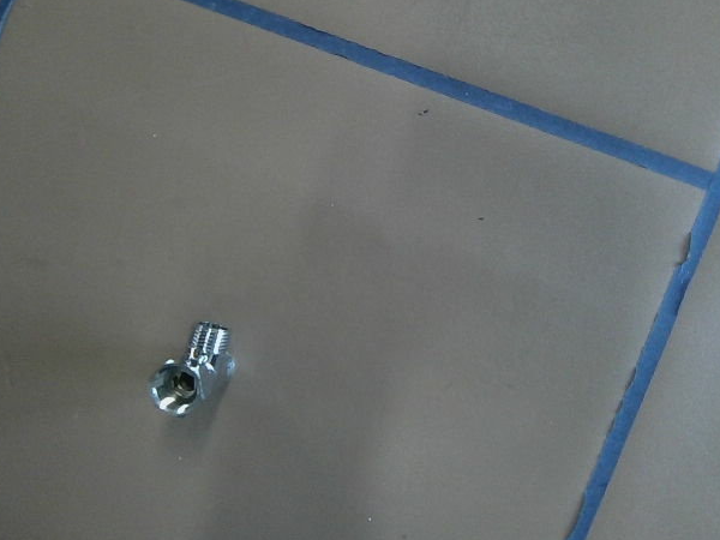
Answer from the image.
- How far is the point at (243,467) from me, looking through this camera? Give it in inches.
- 12.2 in
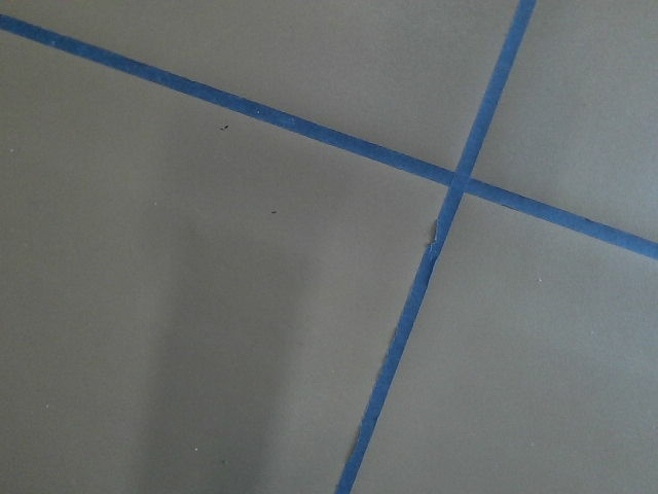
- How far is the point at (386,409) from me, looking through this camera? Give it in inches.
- 12.8 in
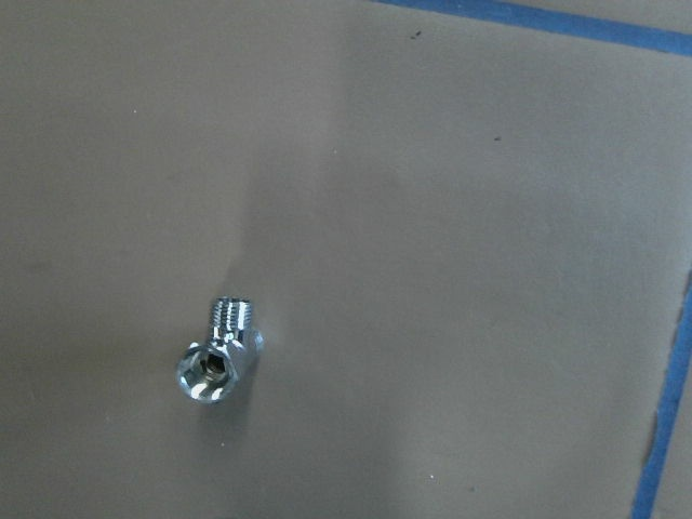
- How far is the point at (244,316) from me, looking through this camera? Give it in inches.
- 9.0 in
